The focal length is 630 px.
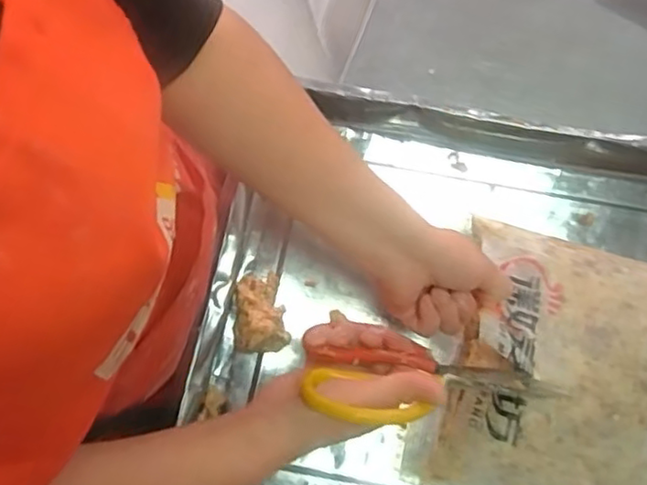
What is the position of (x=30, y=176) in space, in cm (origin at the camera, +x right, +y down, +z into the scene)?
(-9.7, -2.4, 21.8)

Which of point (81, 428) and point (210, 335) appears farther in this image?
point (210, 335)

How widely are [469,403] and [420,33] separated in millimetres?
370

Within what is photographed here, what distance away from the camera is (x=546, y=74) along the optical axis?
2.020 ft

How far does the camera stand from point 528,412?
474 mm

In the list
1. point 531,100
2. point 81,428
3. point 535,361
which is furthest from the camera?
point 531,100

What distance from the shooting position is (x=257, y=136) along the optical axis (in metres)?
0.38

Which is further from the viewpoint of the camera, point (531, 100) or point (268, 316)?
point (531, 100)

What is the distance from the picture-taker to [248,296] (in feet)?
1.84

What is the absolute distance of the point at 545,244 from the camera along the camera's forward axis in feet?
1.66

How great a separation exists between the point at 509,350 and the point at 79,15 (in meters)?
0.35

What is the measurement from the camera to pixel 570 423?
0.47m

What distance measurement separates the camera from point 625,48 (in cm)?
61.7

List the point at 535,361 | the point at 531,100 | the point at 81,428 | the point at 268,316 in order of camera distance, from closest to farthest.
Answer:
1. the point at 81,428
2. the point at 535,361
3. the point at 268,316
4. the point at 531,100

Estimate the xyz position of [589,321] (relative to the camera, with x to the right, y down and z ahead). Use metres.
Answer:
(0.202, 0.058, 0.475)

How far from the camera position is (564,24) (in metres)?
0.62

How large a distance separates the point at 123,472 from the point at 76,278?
0.654 ft

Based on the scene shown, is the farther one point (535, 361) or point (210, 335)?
point (210, 335)

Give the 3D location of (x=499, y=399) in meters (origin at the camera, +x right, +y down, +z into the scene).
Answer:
(0.132, 0.114, 0.481)

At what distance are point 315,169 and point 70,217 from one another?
189mm

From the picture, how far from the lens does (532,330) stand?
480 mm

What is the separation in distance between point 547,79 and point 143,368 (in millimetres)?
458

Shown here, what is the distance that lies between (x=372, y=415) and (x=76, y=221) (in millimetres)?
235
